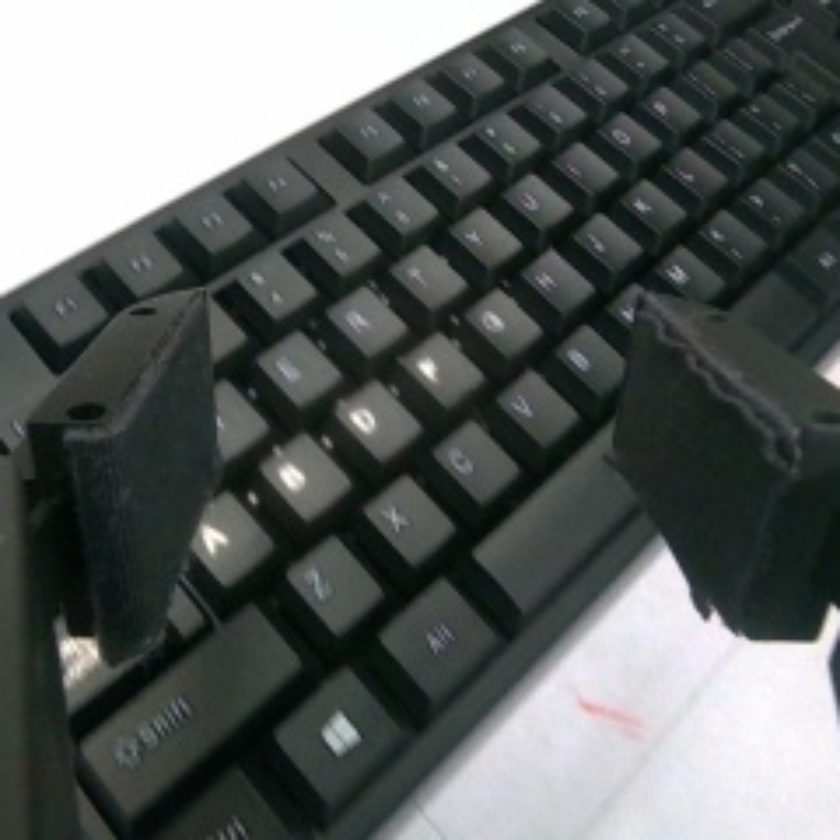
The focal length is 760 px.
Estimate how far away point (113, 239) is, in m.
0.17
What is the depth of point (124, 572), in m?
0.08
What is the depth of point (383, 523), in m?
0.14
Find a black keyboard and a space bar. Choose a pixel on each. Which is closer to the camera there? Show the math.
Black keyboard: pixel (726, 152), depth ≈ 20.2 cm
Space bar: pixel (575, 512), depth ≈ 15.0 cm
Compare the depths: 15.0 < 20.2
Answer: space bar
